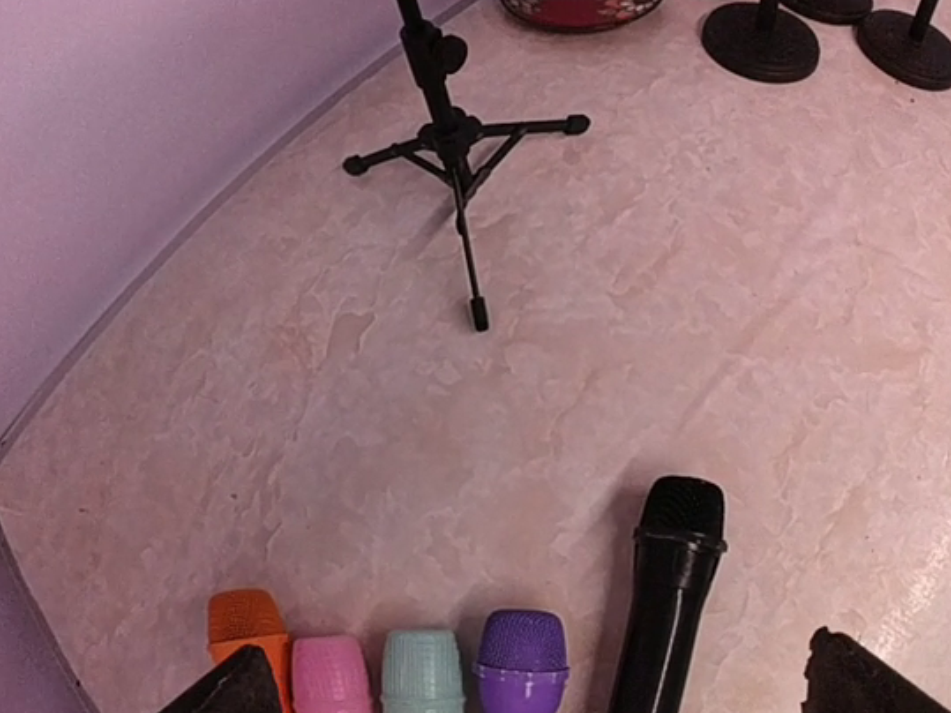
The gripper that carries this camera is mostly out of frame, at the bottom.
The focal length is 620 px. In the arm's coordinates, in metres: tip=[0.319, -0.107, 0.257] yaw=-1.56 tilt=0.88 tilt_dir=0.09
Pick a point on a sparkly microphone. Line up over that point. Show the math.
Sparkly microphone: pixel (523, 659)
Spot straight below the gripper: (588, 648)
Error right in the picture ≈ -0.030 m
Error up in the picture ≈ -0.004 m
Picture right, in the arm's axes = (cos(yaw), sin(yaw)) = (cos(-1.56), sin(-1.56)) = (0.011, -1.000)
Picture up, in the arm's axes = (-sin(yaw), cos(yaw)) = (1.000, 0.011)
Move = error right × picture right + error up × picture up = -0.030 × (0.011, -1.000) + (-0.004) × (1.000, 0.011) = (-0.004, 0.030) m
Target = tip + move = (0.319, -0.107) + (-0.004, 0.030) = (0.315, -0.077) m
Distance to move = √((-0.004)² + 0.030²) = 0.030 m
Lined up before the move (within 0.02 m)? 0.030 ≥ 0.02, so no
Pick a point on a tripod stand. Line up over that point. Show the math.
Tripod stand: pixel (436, 55)
Spot straight below the gripper: (588, 648)
Error right in the picture ≈ -0.061 m
Error up in the picture ≈ 0.290 m
Picture right, in the arm's axes = (cos(yaw), sin(yaw)) = (cos(-1.56), sin(-1.56)) = (0.011, -1.000)
Picture up, in the arm's axes = (-sin(yaw), cos(yaw)) = (1.000, 0.011)
Move = error right × picture right + error up × picture up = -0.061 × (0.011, -1.000) + 0.290 × (1.000, 0.011) = (0.289, 0.064) m
Target = tip + move = (0.319, -0.107) + (0.289, 0.064) = (0.608, -0.043) m
Distance to move = √(0.289² + 0.064²) = 0.296 m
Lined up before the move (within 0.02 m)? 0.296 ≥ 0.02, so no
